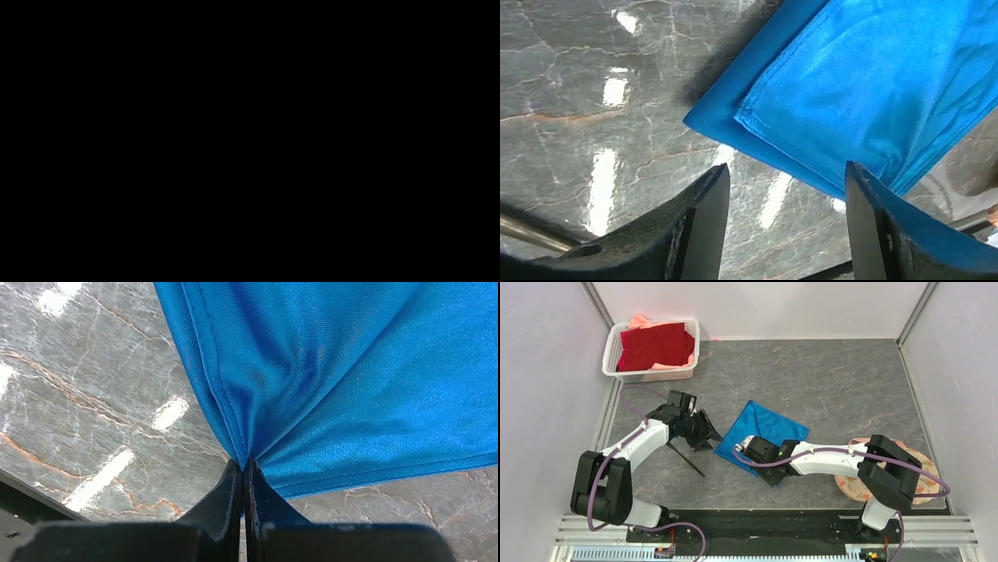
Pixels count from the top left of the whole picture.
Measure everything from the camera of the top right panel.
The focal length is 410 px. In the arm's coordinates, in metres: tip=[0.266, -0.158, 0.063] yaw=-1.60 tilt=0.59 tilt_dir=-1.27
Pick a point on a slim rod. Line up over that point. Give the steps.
Slim rod: at (503, 219)
Going straight down, the gripper lands at: (728, 105)
Offset right in the picture ≈ -0.097 m
Offset up in the picture ≈ -0.021 m
Picture right, in the arm's axes = (cos(yaw), sin(yaw)) = (cos(-1.60), sin(-1.60)) = (-0.029, -1.000)
Picture up, in the arm's axes = (-sin(yaw), cos(yaw)) = (1.000, -0.029)
Move = offset right · picture right + offset up · picture up = -0.097 · (-0.029, -1.000) + (-0.021) · (1.000, -0.029) = (-0.018, 0.098) m
Target = tip + move = (0.266, -0.158) + (-0.018, 0.098) = (0.248, -0.060) m
Distance to move = √((-0.018)² + 0.098²) = 0.100 m
Lined up to begin with (within 0.02 m)? 0.100 ≥ 0.02, so no
